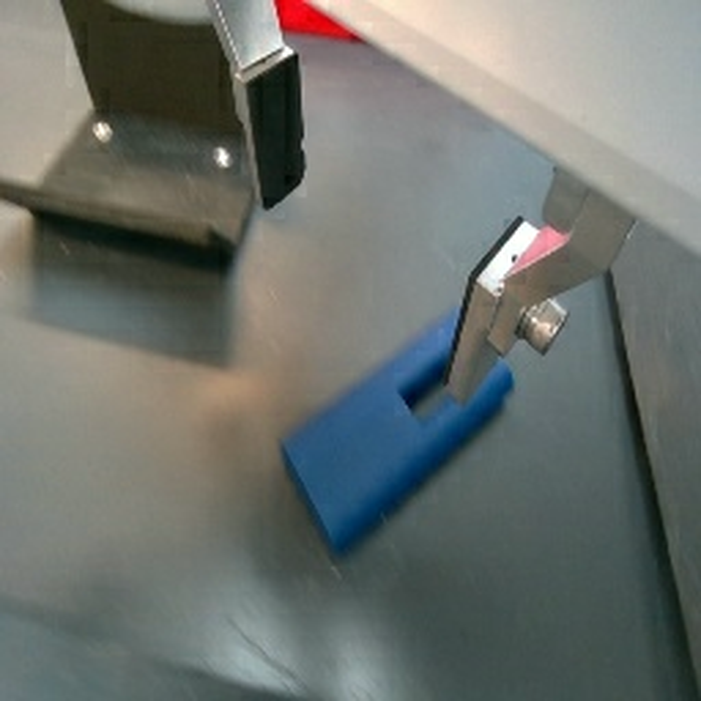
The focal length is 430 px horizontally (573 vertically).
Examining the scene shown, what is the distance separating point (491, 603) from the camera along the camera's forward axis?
6.32 inches

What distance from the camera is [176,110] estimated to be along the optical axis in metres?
0.267

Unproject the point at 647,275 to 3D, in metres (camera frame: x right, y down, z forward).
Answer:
(0.158, -0.029, 0.219)

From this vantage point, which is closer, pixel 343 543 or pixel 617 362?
pixel 343 543

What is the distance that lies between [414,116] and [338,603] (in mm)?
255

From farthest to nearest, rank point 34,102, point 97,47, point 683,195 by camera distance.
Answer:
point 34,102
point 97,47
point 683,195

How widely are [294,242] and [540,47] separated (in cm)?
18.8

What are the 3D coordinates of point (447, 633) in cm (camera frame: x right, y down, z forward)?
(3.8, 7.8, 15.5)

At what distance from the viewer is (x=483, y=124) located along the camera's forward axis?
310 millimetres

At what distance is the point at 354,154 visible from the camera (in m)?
0.282

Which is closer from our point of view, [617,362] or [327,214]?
[617,362]

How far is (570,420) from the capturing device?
20.0cm

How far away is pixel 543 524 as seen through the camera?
0.578ft

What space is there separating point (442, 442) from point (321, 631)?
0.235 feet

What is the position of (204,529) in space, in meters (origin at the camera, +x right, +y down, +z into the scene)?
(-0.054, 0.052, 0.166)

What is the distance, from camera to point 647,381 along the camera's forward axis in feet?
0.646

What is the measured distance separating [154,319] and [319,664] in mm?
141

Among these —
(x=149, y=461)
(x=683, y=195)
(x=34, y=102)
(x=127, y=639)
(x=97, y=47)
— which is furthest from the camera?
(x=34, y=102)

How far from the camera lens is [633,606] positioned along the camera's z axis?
0.536ft

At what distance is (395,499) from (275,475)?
5.0cm

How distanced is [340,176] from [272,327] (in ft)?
0.328

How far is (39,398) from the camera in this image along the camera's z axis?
0.187 metres

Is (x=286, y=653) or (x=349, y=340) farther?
(x=349, y=340)
